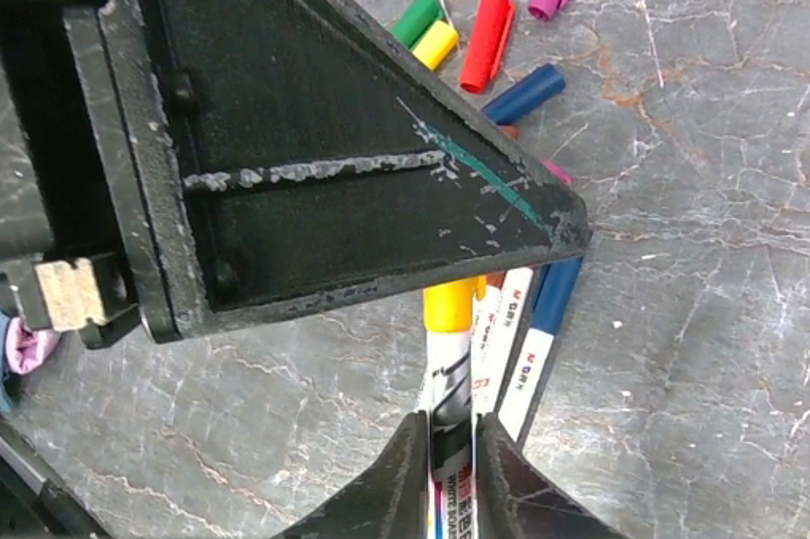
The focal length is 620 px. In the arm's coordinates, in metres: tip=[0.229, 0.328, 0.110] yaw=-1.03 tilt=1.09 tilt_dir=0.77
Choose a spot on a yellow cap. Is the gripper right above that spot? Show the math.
Yellow cap: at (440, 38)
Spot straight below the gripper: (452, 432)
Gap right in the image ~ -0.039 m
Gap up in the image ~ 0.169 m
Image right, in the arm's axes = (cos(yaw), sin(yaw)) = (cos(-1.03), sin(-1.03)) = (0.515, -0.857)
Image up, in the arm's axes = (-sin(yaw), cos(yaw)) = (0.857, 0.515)
Move = gap right * image right + gap up * image up = -0.039 * (0.515, -0.857) + 0.169 * (0.857, 0.515) = (0.125, 0.120) m
New position = tip + move = (0.229, 0.328) + (0.125, 0.120) = (0.354, 0.448) m
Length of the move = sqrt(0.125**2 + 0.120**2) = 0.173 m
Lined up (within 0.02 m)? 0.173 >= 0.02, so no
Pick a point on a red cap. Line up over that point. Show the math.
Red cap: at (497, 11)
Spot straight below the gripper: (452, 432)
Gap right in the image ~ -0.014 m (measured parallel to the ground, though from here the point appears right of the landing spot)
Gap up in the image ~ 0.174 m
Image right, in the arm's axes = (cos(yaw), sin(yaw)) = (cos(-1.03), sin(-1.03)) = (0.515, -0.857)
Image up, in the arm's axes = (-sin(yaw), cos(yaw)) = (0.857, 0.515)
Move = gap right * image right + gap up * image up = -0.014 * (0.515, -0.857) + 0.174 * (0.857, 0.515) = (0.142, 0.102) m
New position = tip + move = (0.229, 0.328) + (0.142, 0.102) = (0.371, 0.430) m
Length of the move = sqrt(0.142**2 + 0.102**2) = 0.175 m
Lined up before the move (within 0.02 m)? 0.175 >= 0.02, so no
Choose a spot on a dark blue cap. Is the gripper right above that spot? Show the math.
Dark blue cap: at (543, 83)
Spot straight below the gripper: (452, 432)
Gap right in the image ~ 0.004 m
Gap up in the image ~ 0.139 m
Image right, in the arm's axes = (cos(yaw), sin(yaw)) = (cos(-1.03), sin(-1.03)) = (0.515, -0.857)
Image up, in the arm's axes = (-sin(yaw), cos(yaw)) = (0.857, 0.515)
Move = gap right * image right + gap up * image up = 0.004 * (0.515, -0.857) + 0.139 * (0.857, 0.515) = (0.121, 0.068) m
New position = tip + move = (0.229, 0.328) + (0.121, 0.068) = (0.350, 0.396) m
Length of the move = sqrt(0.121**2 + 0.068**2) = 0.139 m
Lined up (within 0.02 m)? 0.139 >= 0.02, so no
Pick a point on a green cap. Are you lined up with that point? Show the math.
Green cap: at (422, 11)
Spot straight below the gripper: (452, 432)
Gap right in the image ~ -0.048 m
Gap up in the image ~ 0.184 m
Image right, in the arm's axes = (cos(yaw), sin(yaw)) = (cos(-1.03), sin(-1.03)) = (0.515, -0.857)
Image up, in the arm's axes = (-sin(yaw), cos(yaw)) = (0.857, 0.515)
Move = gap right * image right + gap up * image up = -0.048 * (0.515, -0.857) + 0.184 * (0.857, 0.515) = (0.133, 0.136) m
New position = tip + move = (0.229, 0.328) + (0.133, 0.136) = (0.362, 0.464) m
Length of the move = sqrt(0.133**2 + 0.136**2) = 0.190 m
Lined up (within 0.02 m)? 0.190 >= 0.02, so no
